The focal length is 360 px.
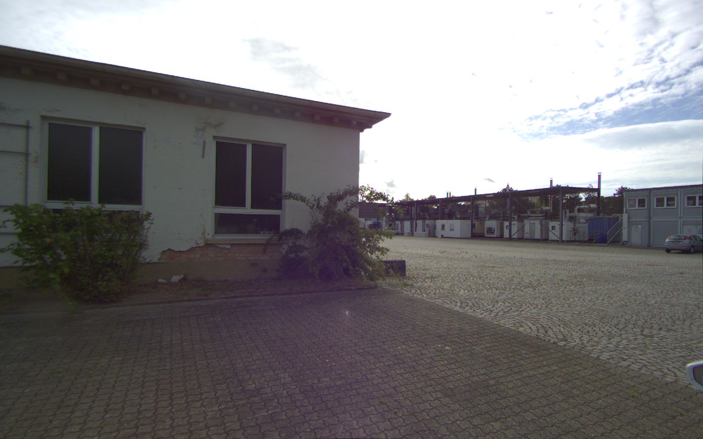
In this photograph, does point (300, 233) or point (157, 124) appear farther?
point (300, 233)

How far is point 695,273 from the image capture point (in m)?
11.8

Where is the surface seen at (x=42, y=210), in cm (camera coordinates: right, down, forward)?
(-496, -17, 575)

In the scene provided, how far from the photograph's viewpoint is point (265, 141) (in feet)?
28.4

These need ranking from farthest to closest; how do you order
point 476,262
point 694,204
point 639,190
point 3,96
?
point 639,190 → point 694,204 → point 476,262 → point 3,96

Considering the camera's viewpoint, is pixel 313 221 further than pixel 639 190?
No

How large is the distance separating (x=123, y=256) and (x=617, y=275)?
1284 cm

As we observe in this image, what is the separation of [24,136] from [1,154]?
47 centimetres

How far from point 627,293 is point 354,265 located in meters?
6.08

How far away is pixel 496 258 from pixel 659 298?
30.1ft

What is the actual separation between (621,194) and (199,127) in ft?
148

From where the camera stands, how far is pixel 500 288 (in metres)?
8.24

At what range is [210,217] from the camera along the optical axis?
8.07 meters

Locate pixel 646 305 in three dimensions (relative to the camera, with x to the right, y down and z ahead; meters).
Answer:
(5.59, 1.53, 6.89)

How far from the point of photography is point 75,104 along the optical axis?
6.88m

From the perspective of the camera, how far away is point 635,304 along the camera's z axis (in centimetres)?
691

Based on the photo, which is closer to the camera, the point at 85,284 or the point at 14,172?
the point at 85,284

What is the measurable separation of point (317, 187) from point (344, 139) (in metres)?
1.44

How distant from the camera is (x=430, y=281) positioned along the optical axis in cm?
908

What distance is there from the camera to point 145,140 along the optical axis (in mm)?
7393

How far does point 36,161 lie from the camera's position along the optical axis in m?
6.67

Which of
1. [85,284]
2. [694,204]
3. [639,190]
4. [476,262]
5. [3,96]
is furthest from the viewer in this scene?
[639,190]

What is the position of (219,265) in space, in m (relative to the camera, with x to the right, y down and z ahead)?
(-3.02, 0.94, 8.09)
